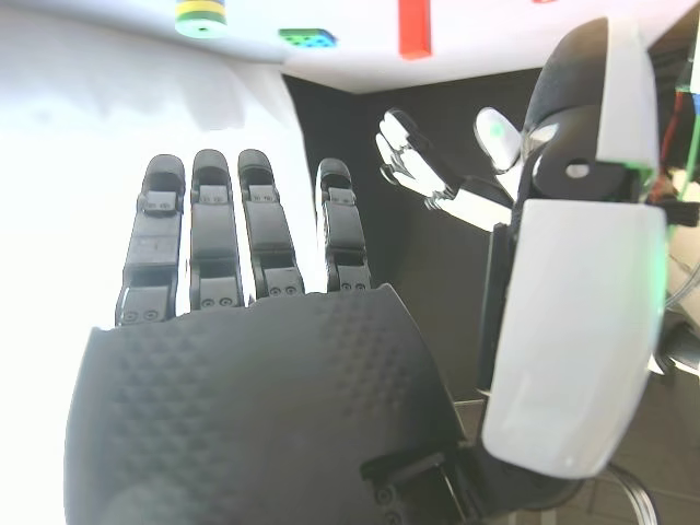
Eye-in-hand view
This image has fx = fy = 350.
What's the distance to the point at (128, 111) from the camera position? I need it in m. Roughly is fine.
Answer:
0.38 m, roughly.
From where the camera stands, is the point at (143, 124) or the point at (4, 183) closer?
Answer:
The point at (4, 183), it seems.
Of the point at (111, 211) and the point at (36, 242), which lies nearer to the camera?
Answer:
Going with the point at (36, 242).
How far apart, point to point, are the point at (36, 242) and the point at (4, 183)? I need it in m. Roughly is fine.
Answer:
approx 0.06 m
